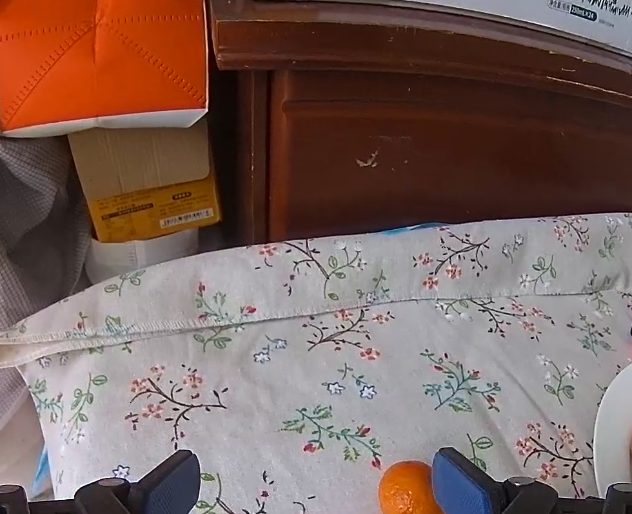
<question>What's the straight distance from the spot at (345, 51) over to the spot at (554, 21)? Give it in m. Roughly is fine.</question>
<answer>0.20 metres</answer>
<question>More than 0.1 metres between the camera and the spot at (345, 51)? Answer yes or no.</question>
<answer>yes</answer>
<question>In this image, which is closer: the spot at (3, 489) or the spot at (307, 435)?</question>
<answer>the spot at (3, 489)</answer>
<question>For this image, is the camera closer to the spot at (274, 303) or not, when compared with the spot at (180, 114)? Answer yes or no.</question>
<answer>yes</answer>
